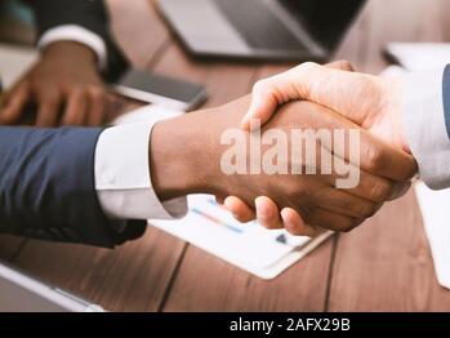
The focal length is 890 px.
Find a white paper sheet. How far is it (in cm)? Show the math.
Location: (239, 239)
Opposite edges: (150, 221), (303, 256)
Span in pixels = sqrt((303 - 150)**2 + (256 - 221)**2) = 157 px
Physical span ~ 14.6 cm
Depth = focal length * physical span / span in pixels = 890 * 14.6 / 157 = 82.8 cm
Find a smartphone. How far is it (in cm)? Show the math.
Location: (160, 90)
Opposite edges: (115, 81), (205, 98)
Span in pixels = sqrt((205 - 115)**2 + (98 - 81)**2) = 92 px
Physical span ~ 10.6 cm
Depth = focal length * physical span / span in pixels = 890 * 10.6 / 92 = 102.5 cm
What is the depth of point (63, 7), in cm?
111.5
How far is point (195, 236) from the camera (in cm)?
83.4
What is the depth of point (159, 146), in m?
0.821
